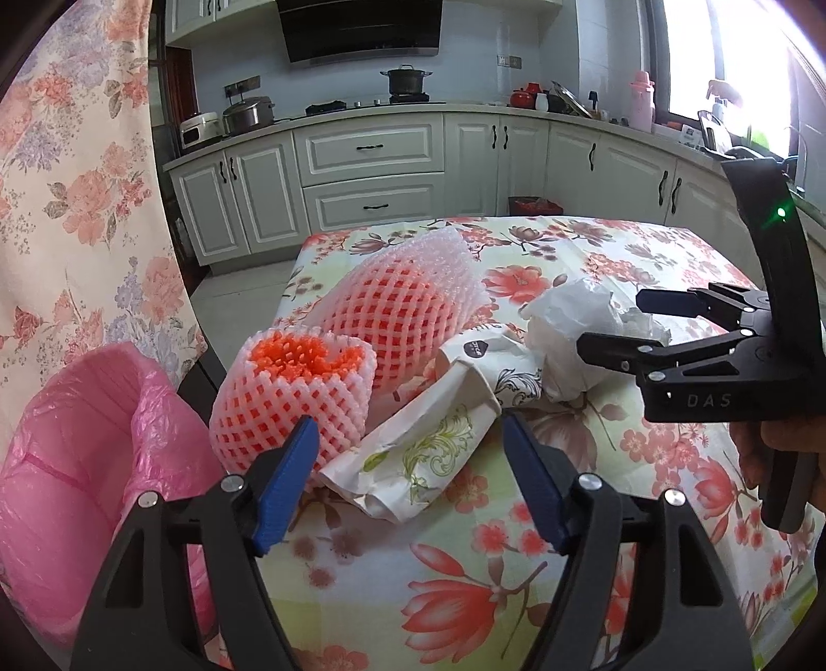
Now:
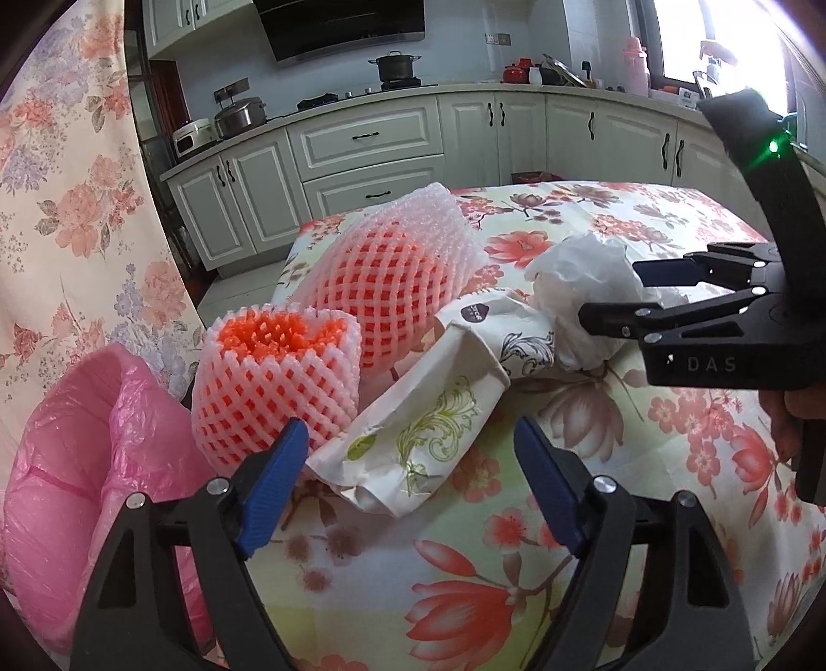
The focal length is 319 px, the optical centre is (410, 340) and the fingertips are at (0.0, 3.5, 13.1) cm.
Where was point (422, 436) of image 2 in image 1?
[425, 454]
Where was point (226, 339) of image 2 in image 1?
[260, 360]
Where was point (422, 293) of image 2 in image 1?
[430, 327]
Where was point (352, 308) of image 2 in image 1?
[367, 336]
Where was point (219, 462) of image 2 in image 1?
[236, 467]
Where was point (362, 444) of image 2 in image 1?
[376, 459]
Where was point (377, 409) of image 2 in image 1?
[388, 429]
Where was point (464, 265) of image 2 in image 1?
[469, 303]
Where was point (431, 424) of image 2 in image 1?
[433, 443]
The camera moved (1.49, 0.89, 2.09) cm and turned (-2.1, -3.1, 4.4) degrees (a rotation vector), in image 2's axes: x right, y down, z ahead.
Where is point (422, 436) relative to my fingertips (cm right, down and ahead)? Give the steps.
Same point in image 1: (425, 454)
Lens distortion: small
Without the rotation = (425, 454) rotated by (2.1, 3.1, -4.4) degrees = (450, 439)
Disparity in x = 450 - 422 = 28 px
Pixels from centre = 450 - 410 = 40 px
Depth = (focal length × move right - pixels from centre × move ahead) / disparity = (319 × 1.49 - 40 × 2.09) / 28 = (475.31 - 83.6) / 28 = 391.71 / 28 = 14.0 cm
Right of the camera ≈ 0.5 cm
Down from the camera ≈ 4.4 cm
Offset = (right, down, depth) - fingertips = (0.5, 4.4, 14.0) - (0.0, 3.5, 13.1) = (0.5, 0.9, 0.9) cm
If I closed now, would that point be between the fingertips? maybe
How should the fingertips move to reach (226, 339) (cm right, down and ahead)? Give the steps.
Same point in image 1: (260, 360)
Lens distortion: too large to triangulate
Depth by eye ≈ 11.2 cm
Right of the camera ≈ -7.4 cm
Down from the camera ≈ 0.0 cm
Offset = (right, down, depth) - fingertips = (-7.4, 0.0, 11.2) - (0.0, 3.5, 13.1) = (-7.4, -3.5, -1.9) cm
If I closed now, would that point be between the fingertips? no
